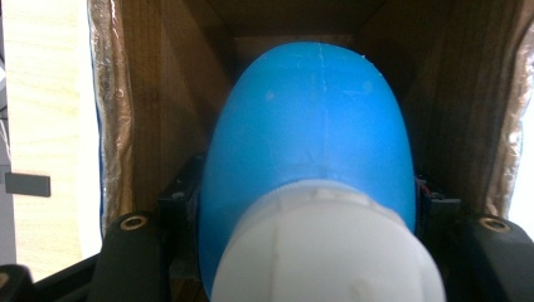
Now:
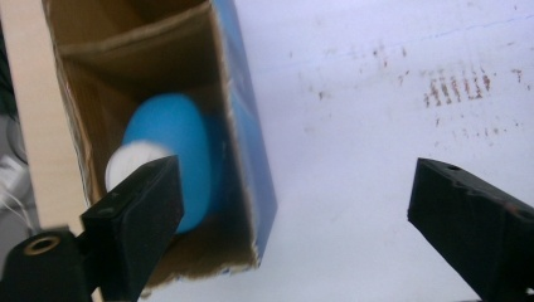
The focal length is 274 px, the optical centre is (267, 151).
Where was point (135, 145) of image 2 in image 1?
[329, 192]
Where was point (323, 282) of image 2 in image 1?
out of view
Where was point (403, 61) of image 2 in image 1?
out of view
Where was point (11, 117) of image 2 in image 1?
out of view
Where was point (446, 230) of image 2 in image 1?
on the gripper
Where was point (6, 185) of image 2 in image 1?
out of view
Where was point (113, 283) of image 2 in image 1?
on the gripper
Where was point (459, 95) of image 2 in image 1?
out of view
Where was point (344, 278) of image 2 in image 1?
out of view
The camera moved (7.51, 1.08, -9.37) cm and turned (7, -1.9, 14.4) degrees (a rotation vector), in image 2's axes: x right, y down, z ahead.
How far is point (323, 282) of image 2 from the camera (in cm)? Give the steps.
Same point in image 1: out of view, so can't triangulate
Estimated depth ≈ 31.6 cm
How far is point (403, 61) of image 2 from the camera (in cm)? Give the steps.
Same point in image 1: out of view, so can't triangulate
Estimated depth ≈ 30.4 cm
